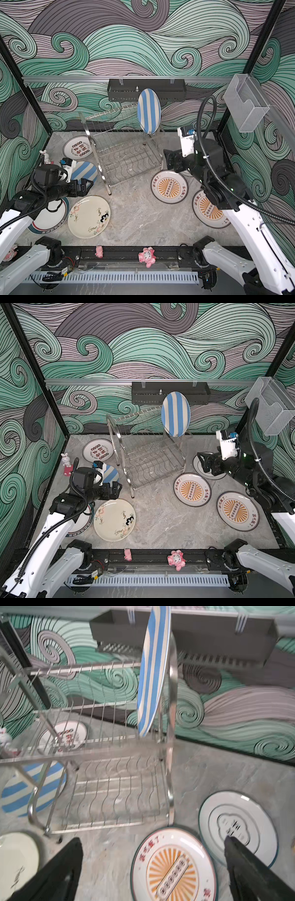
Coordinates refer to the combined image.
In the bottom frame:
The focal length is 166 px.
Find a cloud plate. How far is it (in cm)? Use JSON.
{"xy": [239, 825], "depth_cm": 45.9}
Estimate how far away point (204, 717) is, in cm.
62.9
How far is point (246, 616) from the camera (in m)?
0.366
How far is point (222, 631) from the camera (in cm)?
39.8
